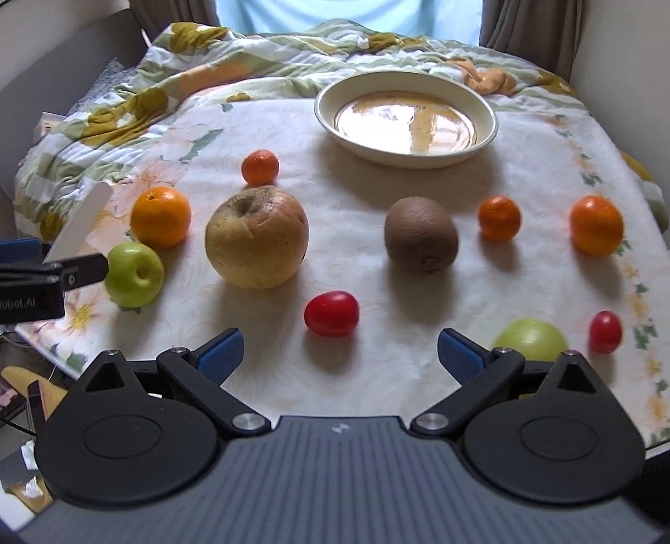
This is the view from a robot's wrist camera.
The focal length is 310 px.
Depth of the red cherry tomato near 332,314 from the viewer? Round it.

7 inches

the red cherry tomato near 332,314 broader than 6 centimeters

no

